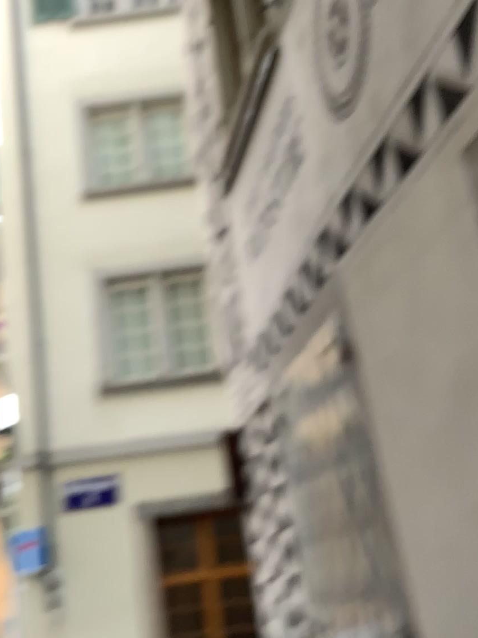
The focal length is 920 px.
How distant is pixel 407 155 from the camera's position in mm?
3182

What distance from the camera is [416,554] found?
337 cm

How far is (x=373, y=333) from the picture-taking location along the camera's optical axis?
11.9 feet

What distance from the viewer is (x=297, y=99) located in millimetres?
4301

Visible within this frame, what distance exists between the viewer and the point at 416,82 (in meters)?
2.98

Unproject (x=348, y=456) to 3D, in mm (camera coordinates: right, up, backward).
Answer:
(475, -596, -4001)

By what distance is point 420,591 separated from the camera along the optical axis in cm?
337

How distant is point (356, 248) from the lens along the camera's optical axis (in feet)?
12.3

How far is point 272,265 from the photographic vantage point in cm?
486

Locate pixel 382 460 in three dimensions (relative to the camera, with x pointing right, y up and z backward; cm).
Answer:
(57, -56, -363)

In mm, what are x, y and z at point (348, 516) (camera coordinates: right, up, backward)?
(486, -872, -4091)

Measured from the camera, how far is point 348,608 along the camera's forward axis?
4180mm
